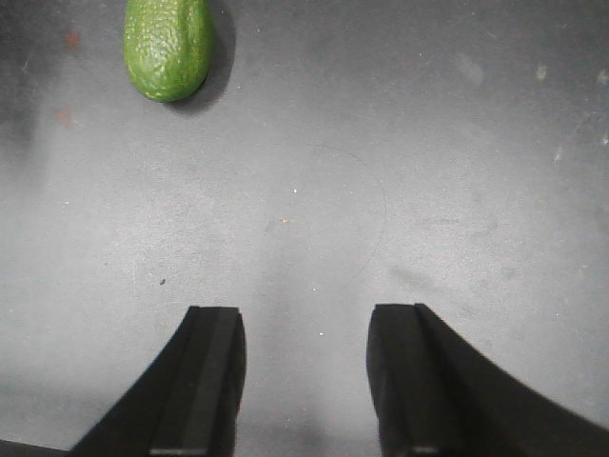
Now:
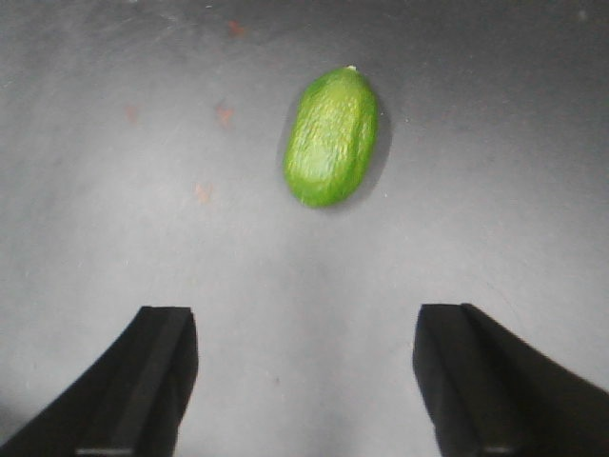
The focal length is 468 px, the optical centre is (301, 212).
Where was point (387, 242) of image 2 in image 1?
[247, 130]
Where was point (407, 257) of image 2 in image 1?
[268, 141]
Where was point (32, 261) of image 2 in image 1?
out of view
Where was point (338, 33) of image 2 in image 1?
out of view
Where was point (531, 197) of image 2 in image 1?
[370, 64]
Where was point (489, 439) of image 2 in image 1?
on the gripper
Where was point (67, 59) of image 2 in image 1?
out of view
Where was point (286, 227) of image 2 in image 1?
[149, 134]
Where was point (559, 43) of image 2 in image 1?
out of view
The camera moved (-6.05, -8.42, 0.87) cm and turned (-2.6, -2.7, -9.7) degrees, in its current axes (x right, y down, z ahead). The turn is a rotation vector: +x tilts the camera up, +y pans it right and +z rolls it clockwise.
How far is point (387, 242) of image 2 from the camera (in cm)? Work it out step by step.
Same point in image 1: (247, 130)
Lens distortion: small
With the camera's turn undone = (247, 130) rotated by (2.6, 2.7, 9.7) degrees = (285, 102)
Disparity in y = 102 - 242 = -140 px
Pixels from centre = 102 - 212 = -110 px
Depth = (focal length * move down - pixels from centre * move ahead) / disparity = (468 * (-8.42) - (-110) * 0.87) / (-140) = (-3940.56 - (-95.7)) / (-140) = -3844.86 / (-140) = 27.5 cm
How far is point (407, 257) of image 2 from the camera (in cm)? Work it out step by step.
Same point in image 1: (268, 141)
Lens distortion: small
With the camera's turn undone = (268, 141) rotated by (2.6, 2.7, 9.7) degrees = (304, 117)
Disparity in y = 117 - 257 = -140 px
Pixels from centre = 117 - 212 = -95 px
Depth = (focal length * move down - pixels from centre * move ahead) / disparity = (468 * (-8.42) - (-95) * 0.87) / (-140) = (-3940.56 - (-82.65)) / (-140) = -3857.91 / (-140) = 27.6 cm
